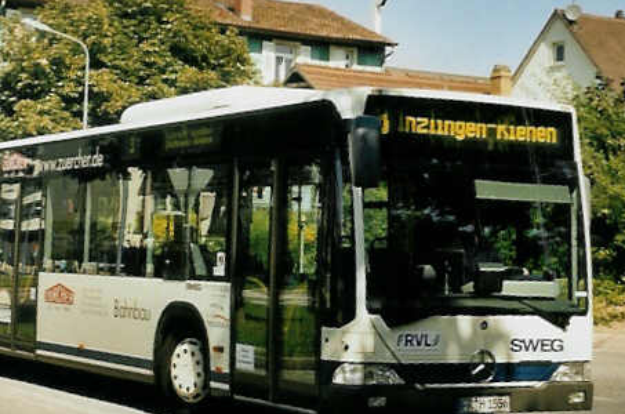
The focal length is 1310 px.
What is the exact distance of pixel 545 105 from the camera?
10.9 meters

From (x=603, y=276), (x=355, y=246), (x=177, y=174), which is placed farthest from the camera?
(x=603, y=276)

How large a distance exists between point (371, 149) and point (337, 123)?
71 cm

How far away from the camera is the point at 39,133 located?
36621mm

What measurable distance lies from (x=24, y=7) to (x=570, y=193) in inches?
1553

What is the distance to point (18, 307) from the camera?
50.2 feet

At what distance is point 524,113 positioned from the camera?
10.8 meters

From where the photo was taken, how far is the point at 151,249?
12650mm

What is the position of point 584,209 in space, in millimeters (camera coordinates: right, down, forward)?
(2205, 13, 10797)

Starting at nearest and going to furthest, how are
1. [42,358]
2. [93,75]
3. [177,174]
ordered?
1. [177,174]
2. [42,358]
3. [93,75]

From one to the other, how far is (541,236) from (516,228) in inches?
9.1

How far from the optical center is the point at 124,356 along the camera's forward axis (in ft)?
42.7

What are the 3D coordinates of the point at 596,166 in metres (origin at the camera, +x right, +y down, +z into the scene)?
(5.95, -0.86, 27.84)

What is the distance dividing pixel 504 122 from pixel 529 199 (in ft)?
2.15

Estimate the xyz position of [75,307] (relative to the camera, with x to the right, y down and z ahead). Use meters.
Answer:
(-2.55, 1.08, 13.97)

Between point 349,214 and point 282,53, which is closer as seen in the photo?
point 349,214

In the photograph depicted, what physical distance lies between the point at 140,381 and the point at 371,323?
3.77m

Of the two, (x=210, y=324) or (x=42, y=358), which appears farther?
(x=42, y=358)

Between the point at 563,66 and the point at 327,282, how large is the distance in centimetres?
5180

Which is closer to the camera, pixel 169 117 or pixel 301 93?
pixel 301 93

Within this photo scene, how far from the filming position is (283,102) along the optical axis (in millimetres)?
10933

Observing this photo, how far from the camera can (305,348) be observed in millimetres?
10284

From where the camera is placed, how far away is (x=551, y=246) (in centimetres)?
1058
